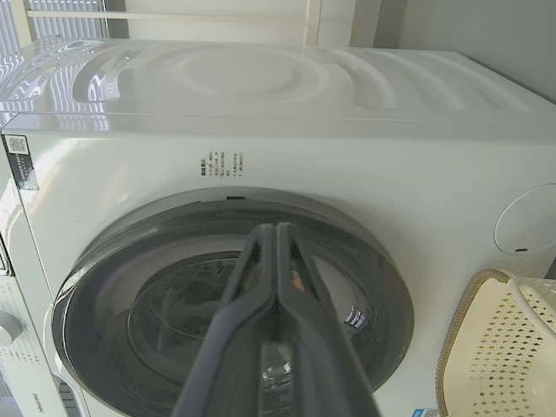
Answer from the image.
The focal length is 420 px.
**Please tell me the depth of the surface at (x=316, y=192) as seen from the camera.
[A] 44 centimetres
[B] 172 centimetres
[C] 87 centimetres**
A

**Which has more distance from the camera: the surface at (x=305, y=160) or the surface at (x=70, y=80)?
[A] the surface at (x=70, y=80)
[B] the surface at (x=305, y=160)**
A

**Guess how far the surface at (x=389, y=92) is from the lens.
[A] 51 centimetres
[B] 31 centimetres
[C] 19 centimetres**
A

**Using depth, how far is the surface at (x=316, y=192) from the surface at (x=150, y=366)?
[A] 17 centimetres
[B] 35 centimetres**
B

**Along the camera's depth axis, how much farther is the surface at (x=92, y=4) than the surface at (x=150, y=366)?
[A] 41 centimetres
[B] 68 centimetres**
A

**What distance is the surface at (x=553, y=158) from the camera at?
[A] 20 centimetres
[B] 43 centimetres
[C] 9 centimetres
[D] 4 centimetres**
B

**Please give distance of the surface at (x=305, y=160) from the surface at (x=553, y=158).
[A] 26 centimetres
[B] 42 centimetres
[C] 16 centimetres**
A

